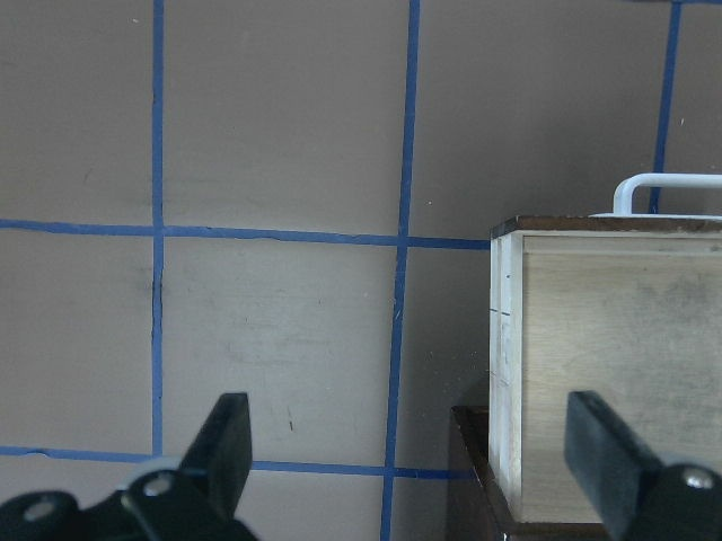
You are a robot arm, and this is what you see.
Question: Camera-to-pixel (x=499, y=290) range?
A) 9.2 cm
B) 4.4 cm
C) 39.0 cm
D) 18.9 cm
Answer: C

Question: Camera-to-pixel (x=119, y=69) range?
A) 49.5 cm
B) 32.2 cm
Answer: A

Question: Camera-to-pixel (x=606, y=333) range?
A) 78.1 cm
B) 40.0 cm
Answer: B

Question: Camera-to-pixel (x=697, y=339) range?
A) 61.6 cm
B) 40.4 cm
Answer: B

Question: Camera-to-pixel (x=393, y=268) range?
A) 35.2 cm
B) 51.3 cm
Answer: B

